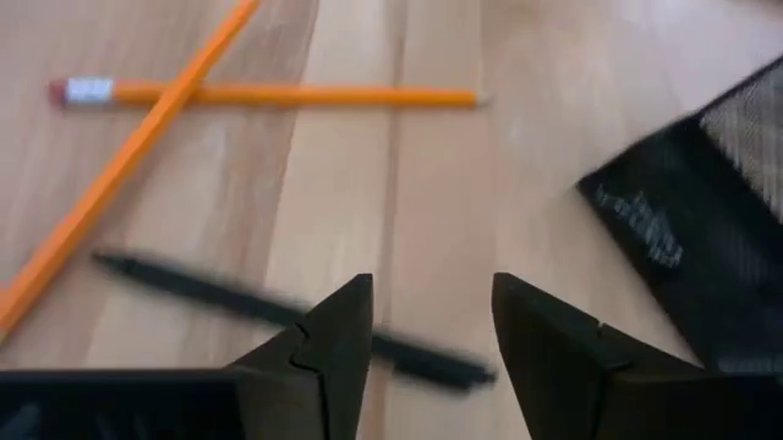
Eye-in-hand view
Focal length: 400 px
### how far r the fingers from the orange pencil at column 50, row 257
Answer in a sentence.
I estimate 11.5 centimetres.

